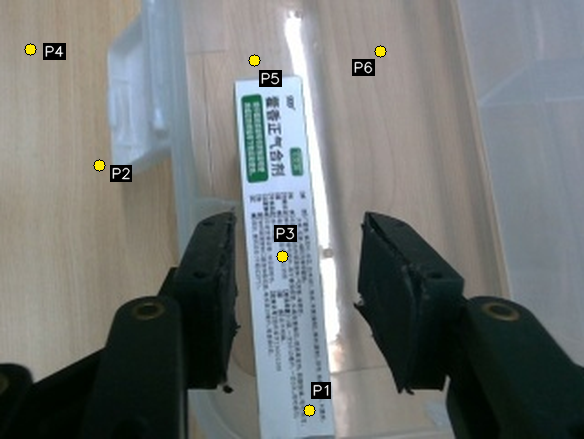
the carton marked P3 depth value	15.1 cm
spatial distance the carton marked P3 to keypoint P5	16.5 cm
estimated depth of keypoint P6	27.3 cm
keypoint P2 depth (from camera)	24.1 cm
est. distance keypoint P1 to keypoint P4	27.3 cm
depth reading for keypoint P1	14.3 cm
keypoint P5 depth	26.2 cm
